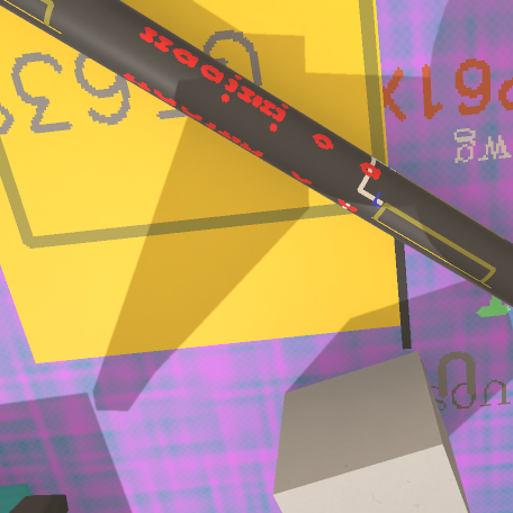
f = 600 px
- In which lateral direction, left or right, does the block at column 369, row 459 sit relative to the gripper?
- Right.
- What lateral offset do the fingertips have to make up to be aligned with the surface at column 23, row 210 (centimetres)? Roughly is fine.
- Left 5 cm.
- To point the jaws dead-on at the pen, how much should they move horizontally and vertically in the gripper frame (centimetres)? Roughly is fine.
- Right 0 cm / up 7 cm.
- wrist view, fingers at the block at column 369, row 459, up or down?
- Up.
